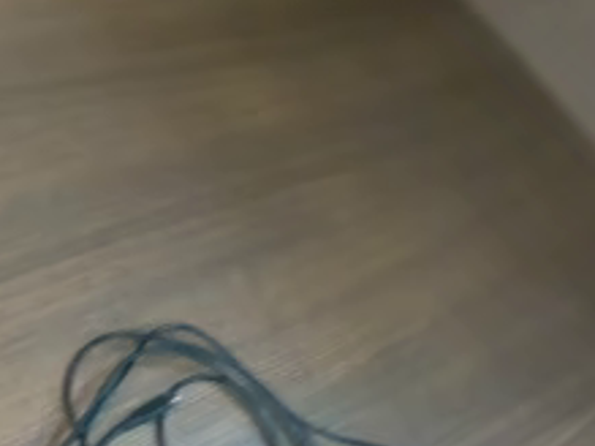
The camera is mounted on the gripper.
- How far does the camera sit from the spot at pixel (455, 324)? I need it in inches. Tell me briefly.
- I'd say 27.7 in.
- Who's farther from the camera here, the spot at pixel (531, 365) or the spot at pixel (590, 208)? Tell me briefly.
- The more distant is the spot at pixel (590, 208).
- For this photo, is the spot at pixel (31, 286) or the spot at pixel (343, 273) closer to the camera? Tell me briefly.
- Looks like the spot at pixel (31, 286).
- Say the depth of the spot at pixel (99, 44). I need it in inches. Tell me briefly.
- 26.6 in from the camera.
